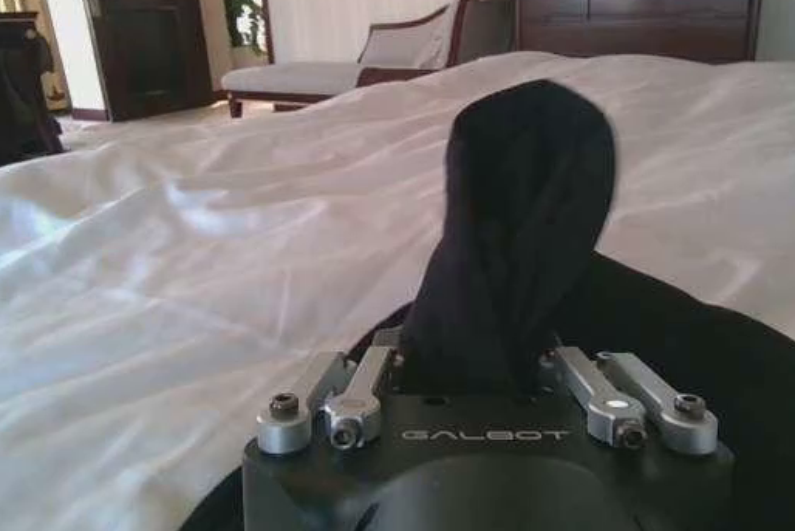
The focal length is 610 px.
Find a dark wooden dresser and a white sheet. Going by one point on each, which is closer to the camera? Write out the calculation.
Dark wooden dresser: pixel (695, 13), depth ≈ 275.1 cm
White sheet: pixel (144, 284), depth ≈ 40.0 cm
Depths: 40.0 < 275.1
Closer: white sheet
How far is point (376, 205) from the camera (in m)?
0.501
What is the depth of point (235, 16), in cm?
521.0
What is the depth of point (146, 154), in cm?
64.7
